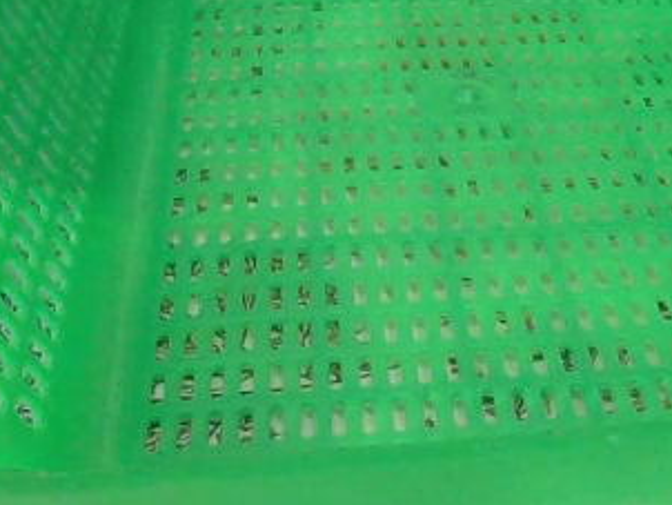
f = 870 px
**Question:** how far between pixel <352, 43> and pixel <192, 299>
(A) 5 in
(B) 8 in
(C) 3 in
(D) 14 in
**Answer:** (A) 5 in

**Question:** how far between pixel <105, 159> and pixel <490, 145>
A rough figure will do.
**Answer:** 4 in

**Question:** how far between pixel <392, 83> and pixel <537, 85>
(A) 1 in
(B) 2 in
**Answer:** (B) 2 in

**Question:** How far away does pixel <352, 43> sit from the point where this was shot?
(A) 25 in
(B) 53 in
(C) 5 in
(D) 11 in
**Answer:** (D) 11 in

**Question:** Measure how much further back pixel <532, 18> is relative to pixel <192, 299>.
(A) 1 in
(B) 6 in
(C) 3 in
(D) 2 in
**Answer:** (C) 3 in

